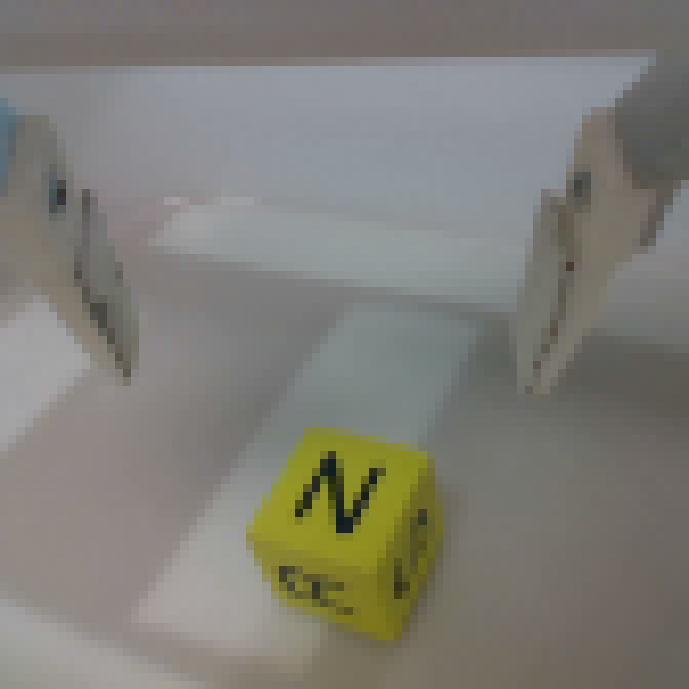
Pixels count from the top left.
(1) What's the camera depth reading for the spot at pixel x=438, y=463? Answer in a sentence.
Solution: Seen from the camera, the spot at pixel x=438, y=463 lies at a depth of 249 mm.
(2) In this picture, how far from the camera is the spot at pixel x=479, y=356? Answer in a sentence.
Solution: In camera coordinates, the spot at pixel x=479, y=356 has a depth of 283 mm.
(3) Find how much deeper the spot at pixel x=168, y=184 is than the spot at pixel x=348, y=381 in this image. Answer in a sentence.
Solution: The extra depth of the spot at pixel x=168, y=184 over the spot at pixel x=348, y=381 is 111 mm.
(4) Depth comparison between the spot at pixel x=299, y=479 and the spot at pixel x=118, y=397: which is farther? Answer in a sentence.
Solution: Measured from the camera, the farther of the spot at pixel x=299, y=479 and the spot at pixel x=118, y=397 is the spot at pixel x=118, y=397.
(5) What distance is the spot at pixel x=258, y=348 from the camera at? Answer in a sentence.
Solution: From the viewpoint of this photo, the spot at pixel x=258, y=348 is 302 mm away.
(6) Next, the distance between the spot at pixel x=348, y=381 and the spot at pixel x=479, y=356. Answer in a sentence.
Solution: The straight-line distance between the spot at pixel x=348, y=381 and the spot at pixel x=479, y=356 is 44 mm.
